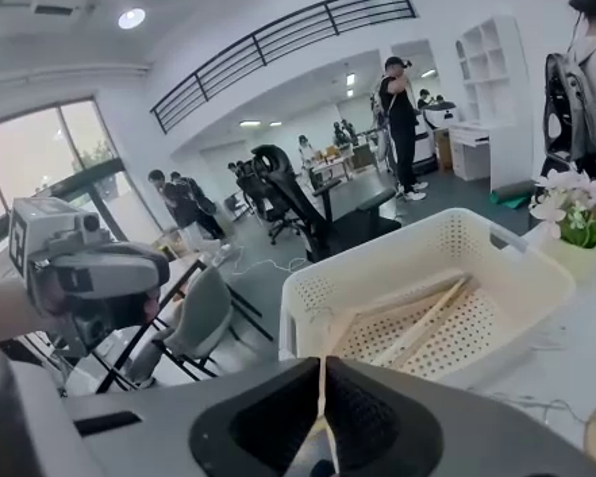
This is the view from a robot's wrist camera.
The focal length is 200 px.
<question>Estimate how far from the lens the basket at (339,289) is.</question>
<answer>15.1 in</answer>
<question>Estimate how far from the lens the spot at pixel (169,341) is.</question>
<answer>32.0 in</answer>
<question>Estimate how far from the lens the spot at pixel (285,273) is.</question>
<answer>84.0 in</answer>
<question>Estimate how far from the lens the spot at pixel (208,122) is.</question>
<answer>168.1 in</answer>
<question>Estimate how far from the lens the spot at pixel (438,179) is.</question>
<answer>101.4 in</answer>
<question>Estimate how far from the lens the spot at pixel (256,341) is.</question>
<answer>57.9 in</answer>
